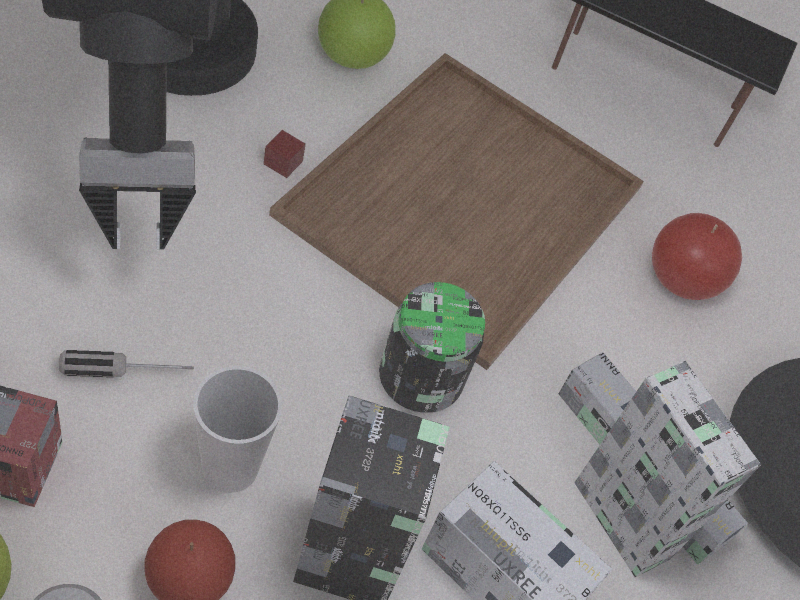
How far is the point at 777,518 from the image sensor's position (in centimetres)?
101.0

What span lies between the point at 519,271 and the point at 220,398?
347 millimetres

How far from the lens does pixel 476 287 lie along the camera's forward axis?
3.623ft

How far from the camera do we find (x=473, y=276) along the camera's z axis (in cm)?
111.1

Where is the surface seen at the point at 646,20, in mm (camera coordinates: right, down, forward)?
(254, -288, 1204)

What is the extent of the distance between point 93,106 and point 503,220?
419mm

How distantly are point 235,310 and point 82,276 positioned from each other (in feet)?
0.454

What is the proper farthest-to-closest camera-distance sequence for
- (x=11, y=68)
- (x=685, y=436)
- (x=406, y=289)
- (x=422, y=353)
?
1. (x=11, y=68)
2. (x=406, y=289)
3. (x=422, y=353)
4. (x=685, y=436)

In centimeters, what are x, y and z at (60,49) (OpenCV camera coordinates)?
(-34.4, -25.4, 118.5)

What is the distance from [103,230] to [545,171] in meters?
0.477

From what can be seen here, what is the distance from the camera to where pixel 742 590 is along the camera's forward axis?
3.212ft

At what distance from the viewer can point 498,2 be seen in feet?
4.404

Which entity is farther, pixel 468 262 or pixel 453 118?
pixel 453 118

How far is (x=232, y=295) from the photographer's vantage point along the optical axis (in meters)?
1.055

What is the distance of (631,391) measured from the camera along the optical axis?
1.018 m

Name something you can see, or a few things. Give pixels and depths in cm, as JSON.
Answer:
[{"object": "box", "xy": [664, 468], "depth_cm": 87.8}]

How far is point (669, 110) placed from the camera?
1291 mm

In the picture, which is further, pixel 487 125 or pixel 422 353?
pixel 487 125
